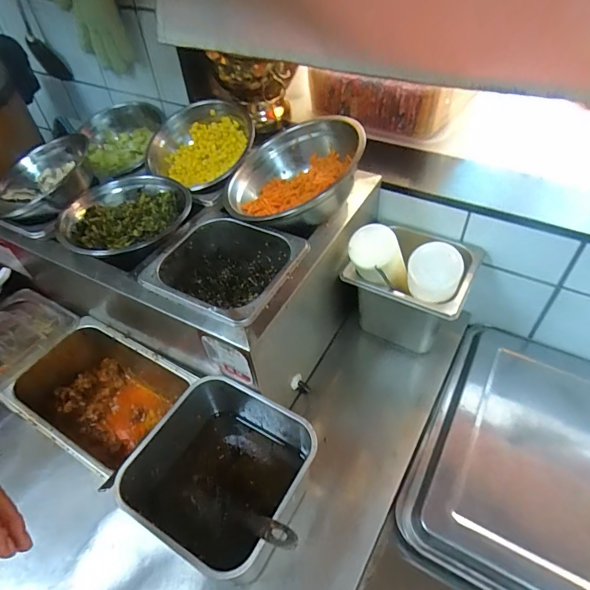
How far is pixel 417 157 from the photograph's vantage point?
0.786m

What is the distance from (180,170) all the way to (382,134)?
36.4 centimetres

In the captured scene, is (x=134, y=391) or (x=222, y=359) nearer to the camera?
(x=222, y=359)

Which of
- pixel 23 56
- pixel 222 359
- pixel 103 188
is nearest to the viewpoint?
pixel 222 359

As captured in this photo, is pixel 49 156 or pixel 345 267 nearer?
pixel 345 267

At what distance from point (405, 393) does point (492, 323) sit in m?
0.212

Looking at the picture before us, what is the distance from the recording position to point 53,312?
66.9 cm

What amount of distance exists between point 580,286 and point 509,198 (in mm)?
253

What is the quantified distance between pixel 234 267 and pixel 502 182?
53.3 centimetres

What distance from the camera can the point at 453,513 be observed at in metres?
0.520

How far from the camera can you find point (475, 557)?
50.1 centimetres

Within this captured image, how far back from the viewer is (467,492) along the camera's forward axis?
1.753 ft

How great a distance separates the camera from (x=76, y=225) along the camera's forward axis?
1.998ft

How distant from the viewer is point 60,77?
918 millimetres

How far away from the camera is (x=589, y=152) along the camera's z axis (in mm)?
732

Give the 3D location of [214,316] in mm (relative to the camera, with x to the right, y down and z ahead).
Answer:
(-92, 24, 479)

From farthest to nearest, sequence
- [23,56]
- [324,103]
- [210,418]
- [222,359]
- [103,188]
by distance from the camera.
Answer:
[23,56], [324,103], [103,188], [210,418], [222,359]

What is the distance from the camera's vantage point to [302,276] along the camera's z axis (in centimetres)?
51.7

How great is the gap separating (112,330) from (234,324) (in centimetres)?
27.8

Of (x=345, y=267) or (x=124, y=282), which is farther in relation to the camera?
(x=345, y=267)

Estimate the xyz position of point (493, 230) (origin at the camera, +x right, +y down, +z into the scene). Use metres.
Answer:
(0.293, -0.095, 0.621)

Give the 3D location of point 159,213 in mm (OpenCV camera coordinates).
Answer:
(-204, -123, 636)

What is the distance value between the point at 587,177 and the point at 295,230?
554 mm
